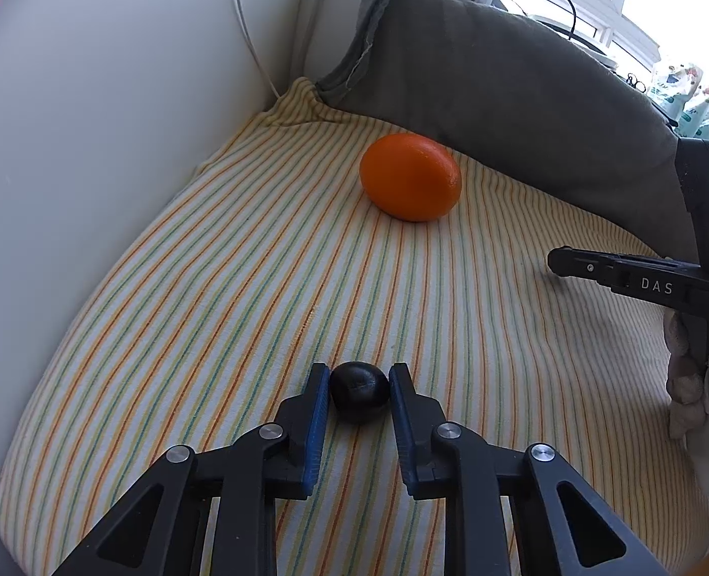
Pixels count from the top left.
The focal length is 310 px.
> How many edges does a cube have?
Twelve edges
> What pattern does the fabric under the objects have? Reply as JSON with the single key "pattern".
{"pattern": "striped"}
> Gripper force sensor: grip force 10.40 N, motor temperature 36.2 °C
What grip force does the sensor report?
10.40 N
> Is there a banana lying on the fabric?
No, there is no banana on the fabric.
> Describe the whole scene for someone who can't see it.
A dark gripper holds a small, round, black object between its two fingers above a cloth with thin colored lines. Farther back lies a smooth orange oval object in front of a large grey cushion-like shape. At the right, part of a black device marked "DAS" reaches into view, and a bright window is in the upper right corner.
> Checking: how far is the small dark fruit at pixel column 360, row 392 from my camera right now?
0.108 metres
